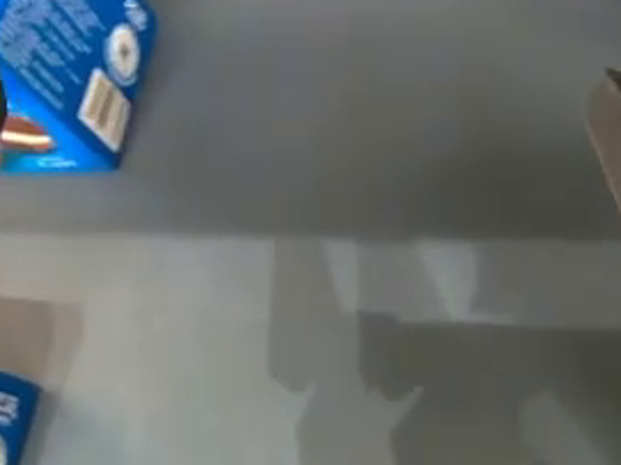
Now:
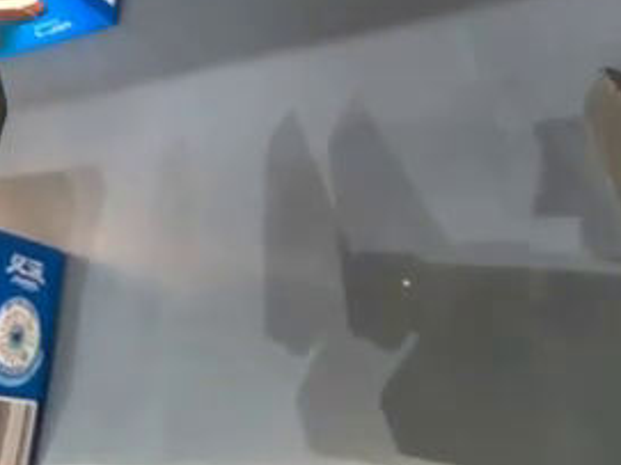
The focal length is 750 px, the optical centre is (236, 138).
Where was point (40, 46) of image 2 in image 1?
[40, 173]
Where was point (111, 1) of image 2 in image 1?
[115, 149]
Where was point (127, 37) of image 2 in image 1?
[124, 183]
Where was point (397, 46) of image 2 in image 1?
[371, 255]
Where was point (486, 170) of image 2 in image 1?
[434, 391]
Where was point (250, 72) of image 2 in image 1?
[236, 247]
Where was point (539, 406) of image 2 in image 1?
out of view
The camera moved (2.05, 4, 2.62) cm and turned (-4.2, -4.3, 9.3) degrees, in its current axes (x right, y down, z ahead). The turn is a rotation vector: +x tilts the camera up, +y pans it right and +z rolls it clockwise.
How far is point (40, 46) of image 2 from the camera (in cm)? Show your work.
In image 1: (40, 173)
Lens distortion: small
Corrected for the turn = (40, 173) rotated by (4.2, 4.3, -9.3) degrees = (103, 144)
Parallax in y = 144 - 46 = 98 px
Pixels from centre = 144 - 138 = 6 px
Depth = (focal length · move down - pixels from centre · move ahead) / parallax = (750 · 4 - 6 · 2.62) / 98 = (3000 - 15.72) / 98 = 2984.28 / 98 = 30.5 cm
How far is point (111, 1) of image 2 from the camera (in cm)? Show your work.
In image 1: (115, 149)
Lens distortion: small
Corrected for the turn = (115, 149) rotated by (4.2, 4.3, -9.3) degrees = (171, 109)
Parallax in y = 109 - 1 = 108 px
Pixels from centre = 109 - 138 = -29 px
Depth = (focal length · move down - pixels from centre · move ahead) / parallax = (750 · 4 - (-29) · 2.62) / 108 = (3000 - (-75.98)) / 108 = 3075.98 / 108 = 28.5 cm
